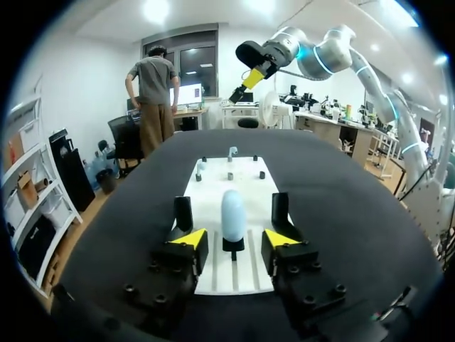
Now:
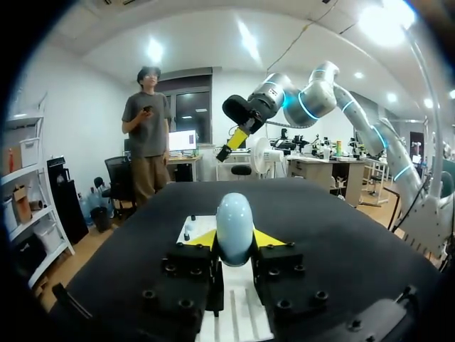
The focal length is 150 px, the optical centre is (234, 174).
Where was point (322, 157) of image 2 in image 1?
[331, 117]
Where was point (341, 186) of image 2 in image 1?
[347, 150]
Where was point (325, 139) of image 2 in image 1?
[335, 101]
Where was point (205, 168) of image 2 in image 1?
[211, 121]
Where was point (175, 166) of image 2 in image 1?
[180, 119]
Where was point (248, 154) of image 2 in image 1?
[255, 108]
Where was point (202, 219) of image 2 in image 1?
[213, 161]
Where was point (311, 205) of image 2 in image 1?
[321, 157]
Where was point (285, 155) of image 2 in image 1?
[293, 111]
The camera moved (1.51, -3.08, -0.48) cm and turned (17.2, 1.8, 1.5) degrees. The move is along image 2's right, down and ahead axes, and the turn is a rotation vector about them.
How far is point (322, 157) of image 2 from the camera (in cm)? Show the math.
Same point in image 1: (331, 117)
Lens distortion: too large to triangulate
Depth ≈ 147.5 cm
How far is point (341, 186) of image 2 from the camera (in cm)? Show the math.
Same point in image 1: (347, 150)
Lens distortion: too large to triangulate
Depth ≈ 141.2 cm
